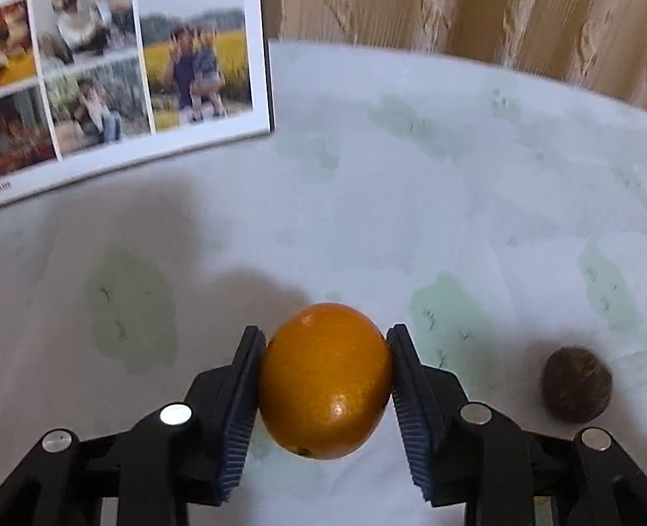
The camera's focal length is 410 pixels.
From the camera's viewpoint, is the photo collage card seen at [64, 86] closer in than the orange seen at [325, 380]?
No
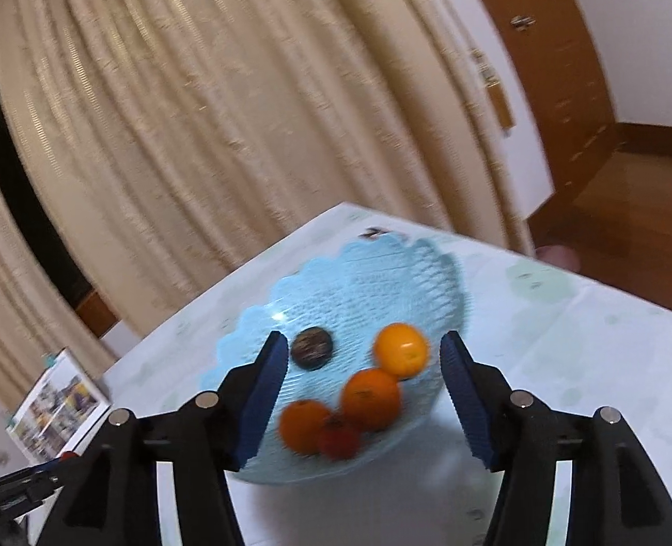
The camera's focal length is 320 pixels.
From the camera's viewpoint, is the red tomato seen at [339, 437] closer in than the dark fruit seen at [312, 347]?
Yes
